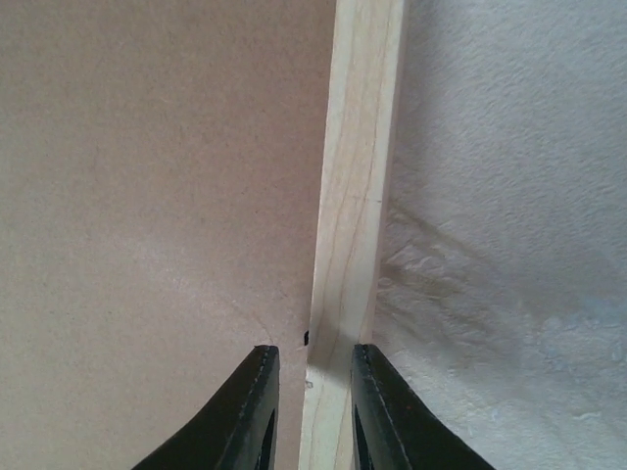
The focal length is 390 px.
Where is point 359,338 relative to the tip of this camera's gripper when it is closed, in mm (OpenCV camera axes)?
(10, -8, -4)

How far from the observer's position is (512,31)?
0.089 meters

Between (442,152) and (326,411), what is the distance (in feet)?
0.237

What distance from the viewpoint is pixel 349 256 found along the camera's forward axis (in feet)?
0.290

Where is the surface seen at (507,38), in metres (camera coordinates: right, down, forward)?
(0.046, -0.046, 0.090)

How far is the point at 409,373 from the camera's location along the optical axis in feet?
0.364

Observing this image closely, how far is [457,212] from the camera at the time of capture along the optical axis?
0.327ft

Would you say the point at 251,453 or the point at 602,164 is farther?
the point at 602,164

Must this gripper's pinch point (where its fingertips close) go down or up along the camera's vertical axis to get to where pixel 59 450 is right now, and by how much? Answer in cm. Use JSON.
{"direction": "down", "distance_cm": 5.6}

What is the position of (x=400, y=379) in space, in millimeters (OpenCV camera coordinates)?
(16, 27, 72)

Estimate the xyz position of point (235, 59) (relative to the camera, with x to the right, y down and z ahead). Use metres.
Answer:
(-0.022, -0.049, 0.108)

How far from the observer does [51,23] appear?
0.123 m

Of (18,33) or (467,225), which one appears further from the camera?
(18,33)

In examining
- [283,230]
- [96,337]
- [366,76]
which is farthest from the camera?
[96,337]

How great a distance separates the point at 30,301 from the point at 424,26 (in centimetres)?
16.4

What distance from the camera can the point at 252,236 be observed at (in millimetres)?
116

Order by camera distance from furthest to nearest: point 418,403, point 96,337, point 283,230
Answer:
point 96,337 → point 283,230 → point 418,403

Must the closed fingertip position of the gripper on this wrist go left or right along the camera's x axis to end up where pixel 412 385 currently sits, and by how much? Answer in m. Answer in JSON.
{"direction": "right", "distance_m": 0.028}

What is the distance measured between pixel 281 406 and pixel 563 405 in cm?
8.1

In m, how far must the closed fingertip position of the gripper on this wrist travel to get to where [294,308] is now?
0.024

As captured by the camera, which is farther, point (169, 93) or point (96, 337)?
point (96, 337)

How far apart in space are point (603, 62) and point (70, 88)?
152 millimetres

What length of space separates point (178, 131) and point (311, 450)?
3.84 inches

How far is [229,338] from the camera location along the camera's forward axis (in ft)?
0.408

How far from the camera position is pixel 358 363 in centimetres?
8.1

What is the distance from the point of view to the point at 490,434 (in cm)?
10.7

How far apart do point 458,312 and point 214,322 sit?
0.075 metres
